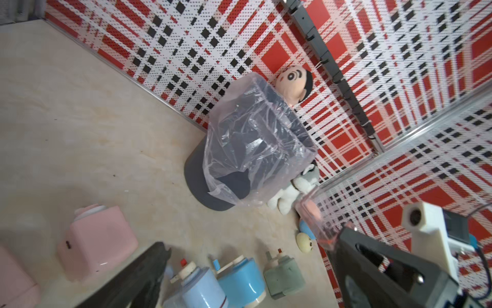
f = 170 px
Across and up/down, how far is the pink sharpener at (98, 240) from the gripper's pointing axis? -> 179 millimetres to the left, then 92 millimetres down
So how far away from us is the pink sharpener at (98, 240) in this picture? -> About 205 millimetres
